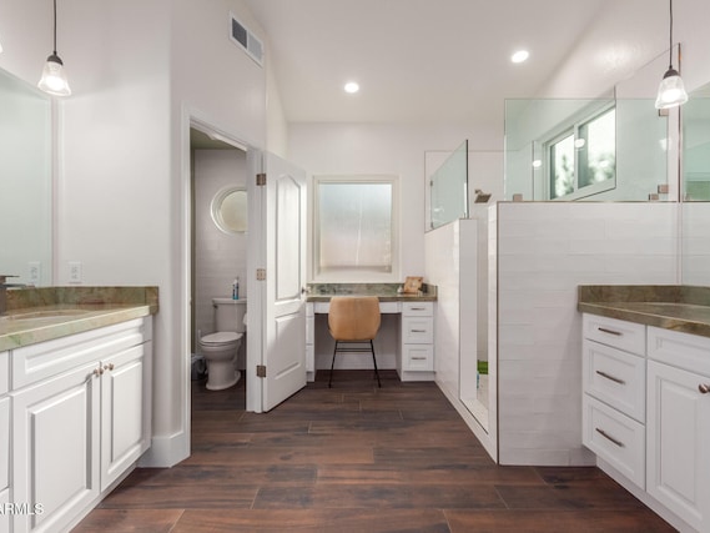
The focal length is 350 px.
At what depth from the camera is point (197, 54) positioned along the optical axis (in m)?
2.10

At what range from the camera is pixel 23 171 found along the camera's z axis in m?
1.78

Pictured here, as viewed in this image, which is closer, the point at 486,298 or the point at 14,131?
the point at 14,131

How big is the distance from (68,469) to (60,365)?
423 mm

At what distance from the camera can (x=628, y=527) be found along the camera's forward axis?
1.50m

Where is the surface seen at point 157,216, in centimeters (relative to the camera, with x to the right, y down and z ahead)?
(-110, -28, 192)

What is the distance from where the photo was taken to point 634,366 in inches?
62.4

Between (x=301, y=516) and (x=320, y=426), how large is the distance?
876 mm

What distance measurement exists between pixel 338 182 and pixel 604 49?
2.54 metres

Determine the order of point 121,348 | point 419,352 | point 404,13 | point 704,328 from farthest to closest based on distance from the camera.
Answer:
point 419,352
point 404,13
point 121,348
point 704,328

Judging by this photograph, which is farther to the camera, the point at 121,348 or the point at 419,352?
the point at 419,352

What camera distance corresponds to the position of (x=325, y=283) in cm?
386

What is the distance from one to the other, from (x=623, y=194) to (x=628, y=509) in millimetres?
1640

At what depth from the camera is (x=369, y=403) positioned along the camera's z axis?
2.83 m

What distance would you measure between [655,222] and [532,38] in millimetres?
1891

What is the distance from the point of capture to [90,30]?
192 cm

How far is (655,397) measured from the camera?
1477 millimetres

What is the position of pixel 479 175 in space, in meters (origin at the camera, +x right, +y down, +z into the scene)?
(1.38, -1.01, 3.83)

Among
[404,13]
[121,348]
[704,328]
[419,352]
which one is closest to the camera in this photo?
[704,328]

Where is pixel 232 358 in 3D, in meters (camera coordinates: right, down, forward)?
(-1.16, 0.87, 3.27)

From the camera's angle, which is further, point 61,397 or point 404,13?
point 404,13

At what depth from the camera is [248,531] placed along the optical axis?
4.78 feet

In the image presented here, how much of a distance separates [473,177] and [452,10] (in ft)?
5.41
